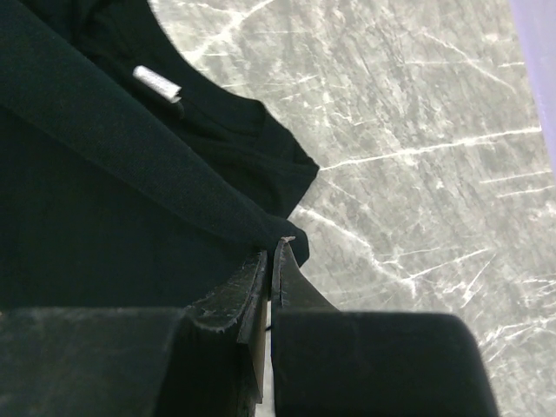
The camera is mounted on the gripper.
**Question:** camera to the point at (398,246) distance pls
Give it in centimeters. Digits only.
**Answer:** 31.6

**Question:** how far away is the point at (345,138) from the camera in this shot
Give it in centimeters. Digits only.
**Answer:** 29.1

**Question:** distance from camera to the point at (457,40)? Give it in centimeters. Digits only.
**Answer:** 30.8

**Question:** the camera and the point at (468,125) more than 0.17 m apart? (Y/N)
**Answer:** Y

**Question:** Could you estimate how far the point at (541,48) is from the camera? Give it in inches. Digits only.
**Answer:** 12.4

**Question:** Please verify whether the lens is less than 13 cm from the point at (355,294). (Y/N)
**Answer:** N

